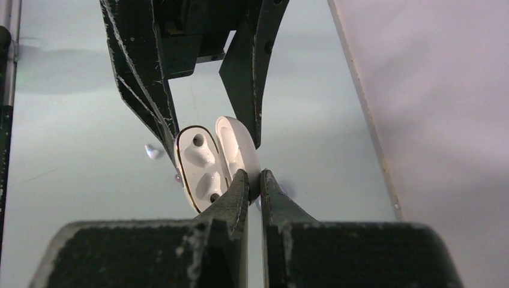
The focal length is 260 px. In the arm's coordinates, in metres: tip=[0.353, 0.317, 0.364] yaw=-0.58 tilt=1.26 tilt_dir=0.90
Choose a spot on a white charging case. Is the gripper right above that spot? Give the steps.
White charging case: pixel (209, 162)
Where the gripper would land: (200, 219)
Offset right in the image ≈ -0.027 m (measured in the arm's xy plane; from this camera angle, the point appears right of the landing spot)
Offset up in the image ≈ 0.006 m
Image right, in the arm's axes = (cos(yaw), sin(yaw)) = (cos(-0.58), sin(-0.58)) = (0.836, -0.548)
Image up, in the arm's axes = (-sin(yaw), cos(yaw)) = (0.548, 0.836)
Move = offset right × image right + offset up × image up = -0.027 × (0.836, -0.548) + 0.006 × (0.548, 0.836) = (-0.019, 0.020) m
Target = tip + move = (0.353, 0.317) + (-0.019, 0.020) = (0.334, 0.337) m
Length of the move = √((-0.019)² + 0.020²) = 0.028 m
Lined up (within 0.02 m)? 0.028 ≥ 0.02, so no
